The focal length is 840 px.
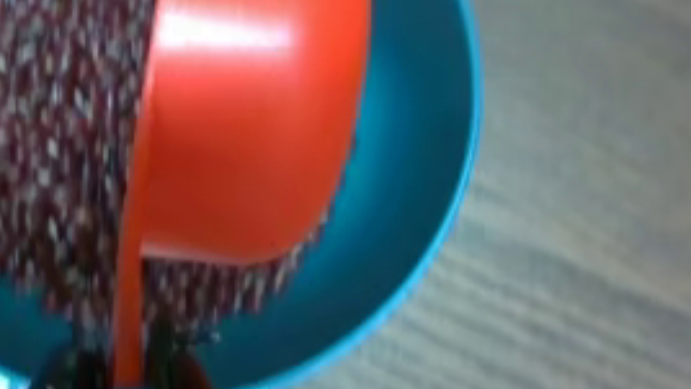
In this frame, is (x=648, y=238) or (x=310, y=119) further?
(x=648, y=238)

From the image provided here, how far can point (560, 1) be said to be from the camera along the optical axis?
346mm

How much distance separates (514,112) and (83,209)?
0.17m

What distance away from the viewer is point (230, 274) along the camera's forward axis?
0.839ft

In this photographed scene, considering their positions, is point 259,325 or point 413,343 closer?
point 259,325

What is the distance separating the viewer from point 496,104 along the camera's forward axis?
13.21 inches

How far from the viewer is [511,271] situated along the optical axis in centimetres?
33.0

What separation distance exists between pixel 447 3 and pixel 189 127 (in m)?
0.14

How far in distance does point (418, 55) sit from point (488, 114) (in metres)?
0.10

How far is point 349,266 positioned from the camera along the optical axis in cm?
24.4

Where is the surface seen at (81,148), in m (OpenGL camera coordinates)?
(-0.078, 0.013, -0.242)

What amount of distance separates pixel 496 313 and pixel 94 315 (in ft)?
0.50

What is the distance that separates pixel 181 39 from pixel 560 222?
0.26 meters

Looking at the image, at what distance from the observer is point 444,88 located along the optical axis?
23.3 centimetres

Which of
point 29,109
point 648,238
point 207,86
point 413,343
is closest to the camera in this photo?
point 207,86

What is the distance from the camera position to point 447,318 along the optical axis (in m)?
0.32

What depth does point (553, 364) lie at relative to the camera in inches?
12.98

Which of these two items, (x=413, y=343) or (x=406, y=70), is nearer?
(x=406, y=70)

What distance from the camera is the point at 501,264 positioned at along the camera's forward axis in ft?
1.08

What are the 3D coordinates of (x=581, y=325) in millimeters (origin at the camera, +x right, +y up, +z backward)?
(81, -45, -333)

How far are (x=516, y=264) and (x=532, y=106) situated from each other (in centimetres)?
5.9

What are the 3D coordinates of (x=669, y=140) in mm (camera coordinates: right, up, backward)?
(118, 22, -349)

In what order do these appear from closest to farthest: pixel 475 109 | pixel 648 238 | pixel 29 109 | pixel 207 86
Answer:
pixel 207 86 → pixel 475 109 → pixel 29 109 → pixel 648 238
